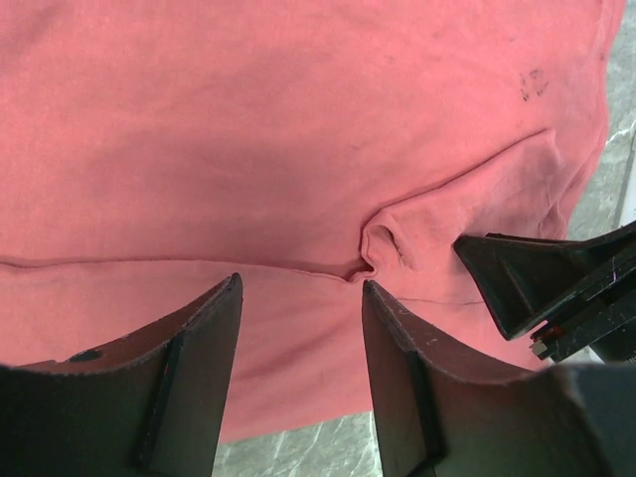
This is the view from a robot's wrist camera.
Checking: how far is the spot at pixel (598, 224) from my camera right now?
About 415 mm.
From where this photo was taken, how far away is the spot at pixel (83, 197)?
About 170 mm.
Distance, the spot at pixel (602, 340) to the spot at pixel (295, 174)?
About 193 mm.
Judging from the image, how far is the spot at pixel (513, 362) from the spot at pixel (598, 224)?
About 178 mm.
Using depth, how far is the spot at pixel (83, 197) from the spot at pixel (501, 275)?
About 243 mm.
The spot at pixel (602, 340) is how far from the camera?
About 212 mm.
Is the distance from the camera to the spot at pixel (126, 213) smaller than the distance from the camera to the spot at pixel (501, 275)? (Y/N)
Y.
